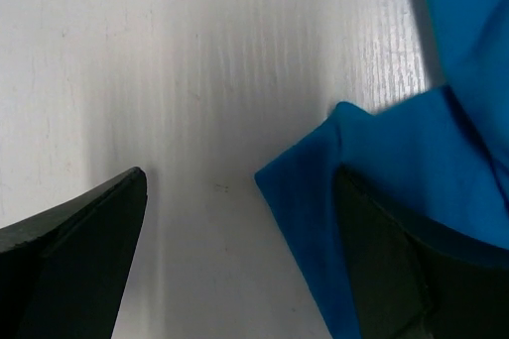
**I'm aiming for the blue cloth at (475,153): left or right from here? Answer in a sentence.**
Aligning the TCP with the blue cloth requires a shift to the right.

